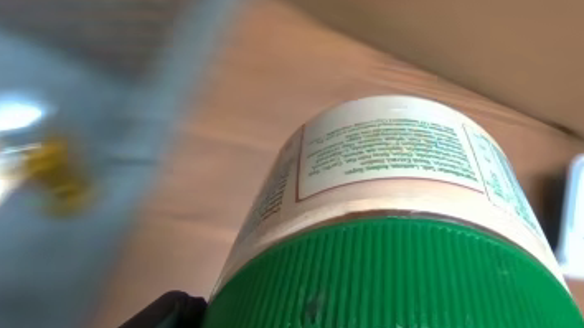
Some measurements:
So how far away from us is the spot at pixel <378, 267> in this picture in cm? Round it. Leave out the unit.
7
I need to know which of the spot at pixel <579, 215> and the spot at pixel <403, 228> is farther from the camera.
spot at pixel <579, 215>
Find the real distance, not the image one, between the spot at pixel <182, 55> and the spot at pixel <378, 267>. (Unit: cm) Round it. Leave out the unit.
30
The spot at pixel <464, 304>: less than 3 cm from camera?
no
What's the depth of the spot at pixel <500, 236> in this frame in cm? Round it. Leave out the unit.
8
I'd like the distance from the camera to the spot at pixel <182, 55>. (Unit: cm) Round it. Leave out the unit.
35
